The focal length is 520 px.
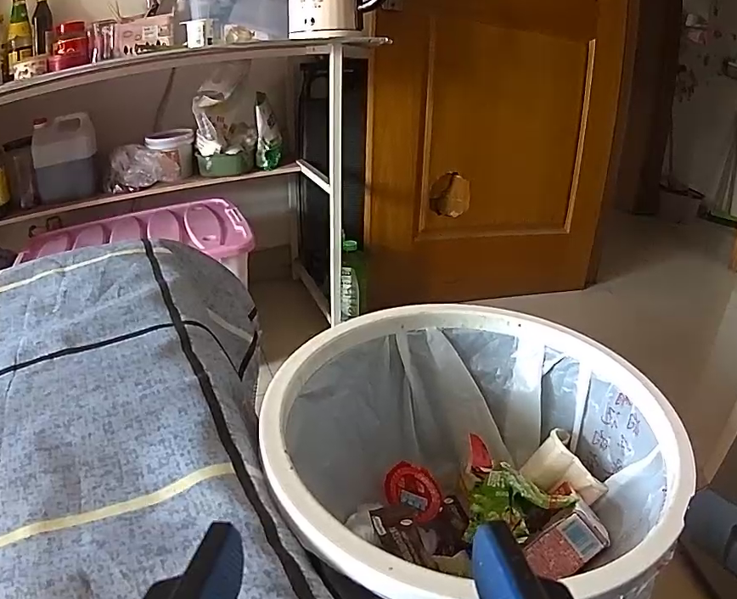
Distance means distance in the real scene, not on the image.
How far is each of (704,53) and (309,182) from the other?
9.345 feet

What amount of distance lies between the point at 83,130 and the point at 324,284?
0.75 metres

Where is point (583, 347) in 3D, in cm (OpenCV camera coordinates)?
(15.0, 2.9, 34.3)

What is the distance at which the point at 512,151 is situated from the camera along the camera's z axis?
1.37 m

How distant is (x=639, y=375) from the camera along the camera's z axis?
308mm

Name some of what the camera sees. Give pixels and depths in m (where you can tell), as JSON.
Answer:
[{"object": "white shelf rack", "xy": [108, 70], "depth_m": 0.891}, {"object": "wooden door", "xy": [497, 52], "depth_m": 1.218}, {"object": "pink crate", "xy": [185, 231]}, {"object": "white-rimmed trash bin", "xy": [532, 322], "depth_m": 0.367}]

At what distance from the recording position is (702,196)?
9.274 ft

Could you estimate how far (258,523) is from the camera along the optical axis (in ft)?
0.66

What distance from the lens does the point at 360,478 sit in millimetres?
344

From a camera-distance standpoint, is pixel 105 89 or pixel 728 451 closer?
pixel 728 451

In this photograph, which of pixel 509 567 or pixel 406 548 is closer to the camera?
pixel 509 567

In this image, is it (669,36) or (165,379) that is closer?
(165,379)

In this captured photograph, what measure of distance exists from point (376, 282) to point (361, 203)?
21.7cm

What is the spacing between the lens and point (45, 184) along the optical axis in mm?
1110

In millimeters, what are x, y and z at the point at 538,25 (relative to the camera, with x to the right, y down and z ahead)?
(445, -751, 1207)

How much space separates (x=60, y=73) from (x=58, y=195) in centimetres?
44.5

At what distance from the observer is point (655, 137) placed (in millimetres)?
2577

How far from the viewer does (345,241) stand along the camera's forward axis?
4.164ft
